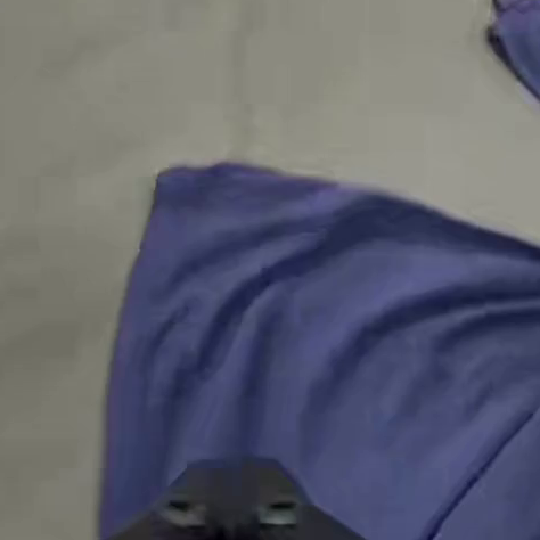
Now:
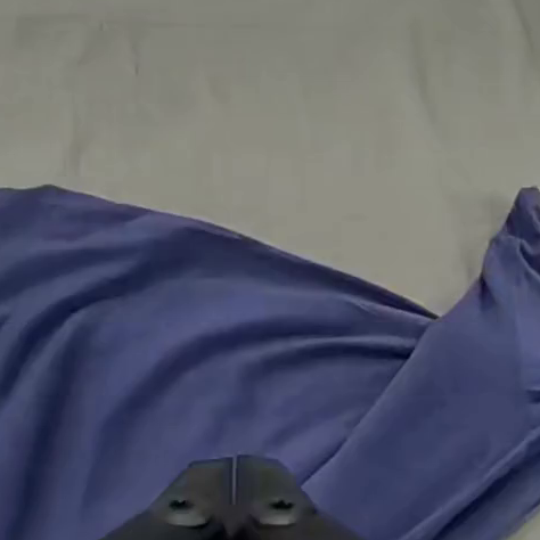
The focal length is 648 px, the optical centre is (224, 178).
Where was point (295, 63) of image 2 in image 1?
[443, 29]
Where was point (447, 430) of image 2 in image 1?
out of view
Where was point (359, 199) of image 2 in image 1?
[524, 163]
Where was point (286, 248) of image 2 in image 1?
[462, 215]
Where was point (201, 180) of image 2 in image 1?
[371, 150]
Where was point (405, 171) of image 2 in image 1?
out of view
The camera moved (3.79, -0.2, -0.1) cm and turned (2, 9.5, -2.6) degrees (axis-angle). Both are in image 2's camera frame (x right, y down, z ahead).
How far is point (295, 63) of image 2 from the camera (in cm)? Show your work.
Match in image 1: (443, 29)
Lens distortion: too large to triangulate
Estimated depth ≈ 50.9 cm
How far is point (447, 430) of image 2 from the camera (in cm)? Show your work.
Match in image 1: out of view, so can't triangulate
Estimated depth ≈ 29.6 cm
